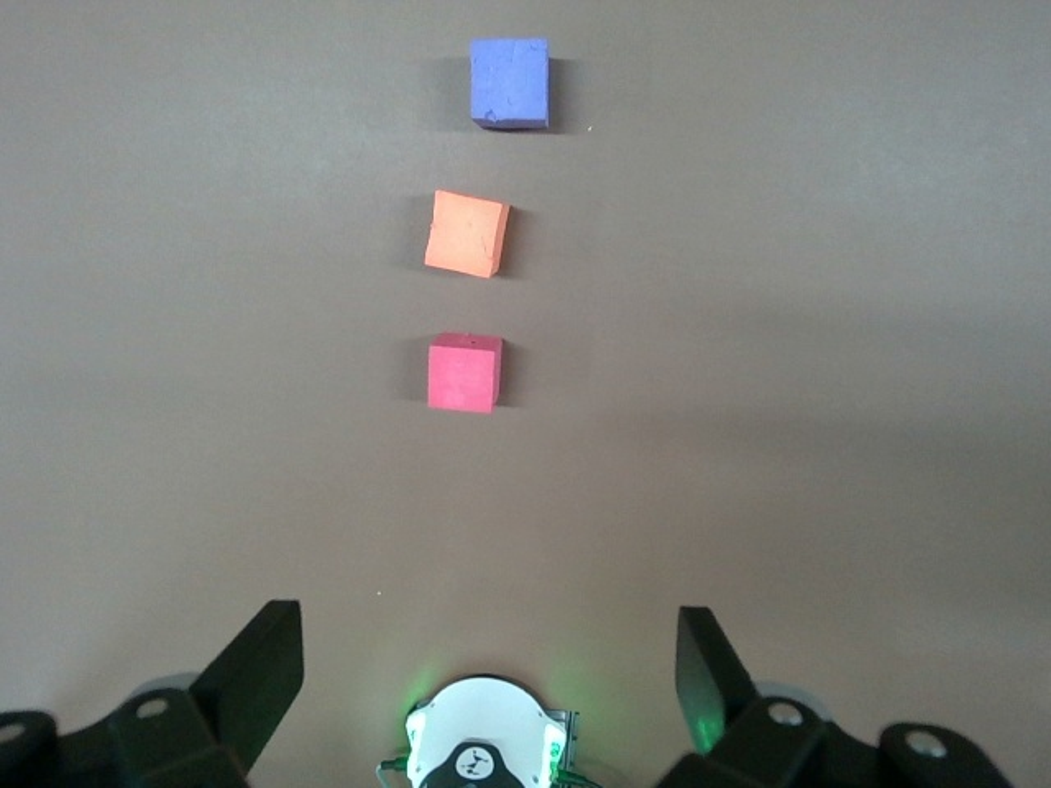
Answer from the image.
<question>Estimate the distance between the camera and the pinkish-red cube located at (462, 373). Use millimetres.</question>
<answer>577</answer>
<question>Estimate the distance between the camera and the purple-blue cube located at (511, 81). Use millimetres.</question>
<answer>505</answer>
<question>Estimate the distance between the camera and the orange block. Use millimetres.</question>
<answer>540</answer>
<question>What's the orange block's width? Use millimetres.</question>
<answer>63</answer>
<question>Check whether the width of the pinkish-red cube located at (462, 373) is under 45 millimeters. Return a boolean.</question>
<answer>false</answer>
